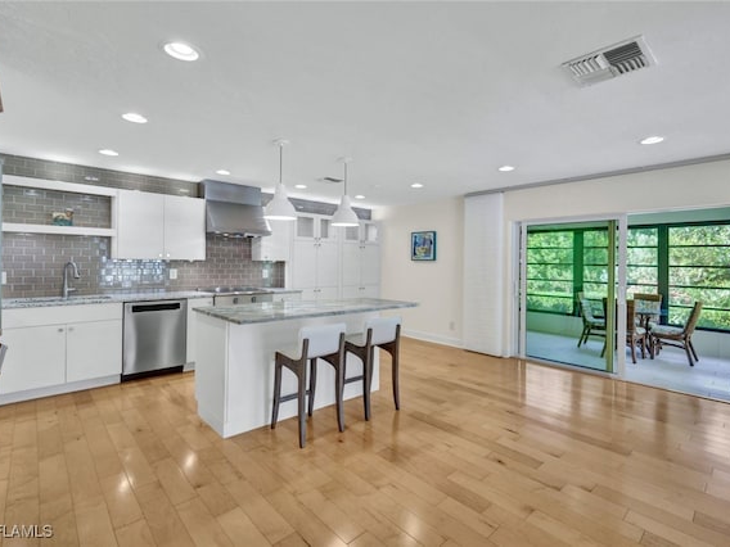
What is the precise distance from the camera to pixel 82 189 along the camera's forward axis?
426 centimetres

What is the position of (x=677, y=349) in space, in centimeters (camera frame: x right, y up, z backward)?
(487, -119, -574)

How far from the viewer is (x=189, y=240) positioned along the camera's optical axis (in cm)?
490

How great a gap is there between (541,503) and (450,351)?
3.73 m

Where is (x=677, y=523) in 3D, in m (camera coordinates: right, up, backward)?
(1.65, -1.31, -1.94)

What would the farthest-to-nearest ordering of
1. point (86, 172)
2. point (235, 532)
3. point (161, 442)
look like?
point (86, 172) > point (161, 442) > point (235, 532)

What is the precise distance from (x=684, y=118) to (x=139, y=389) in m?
5.41

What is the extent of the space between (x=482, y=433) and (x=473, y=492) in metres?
0.83

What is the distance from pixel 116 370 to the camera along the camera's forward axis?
4.09m

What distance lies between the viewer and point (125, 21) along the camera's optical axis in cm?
178

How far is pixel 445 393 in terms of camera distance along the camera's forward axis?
3.91 m

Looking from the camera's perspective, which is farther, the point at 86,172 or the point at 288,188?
the point at 288,188

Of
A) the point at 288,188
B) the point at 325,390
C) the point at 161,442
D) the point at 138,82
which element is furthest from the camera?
the point at 288,188

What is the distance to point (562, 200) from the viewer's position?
4.83 m

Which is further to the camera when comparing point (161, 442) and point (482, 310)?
point (482, 310)

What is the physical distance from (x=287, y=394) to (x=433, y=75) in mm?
2632

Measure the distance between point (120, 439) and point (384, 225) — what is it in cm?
548

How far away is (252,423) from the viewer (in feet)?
10.1

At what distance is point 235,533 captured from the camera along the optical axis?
1.89 metres

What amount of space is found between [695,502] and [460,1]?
2.92 m

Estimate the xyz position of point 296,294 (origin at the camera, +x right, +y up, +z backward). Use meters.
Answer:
(-1.01, -0.31, -5.64)

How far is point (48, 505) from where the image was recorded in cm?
212

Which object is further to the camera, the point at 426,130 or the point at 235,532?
the point at 426,130
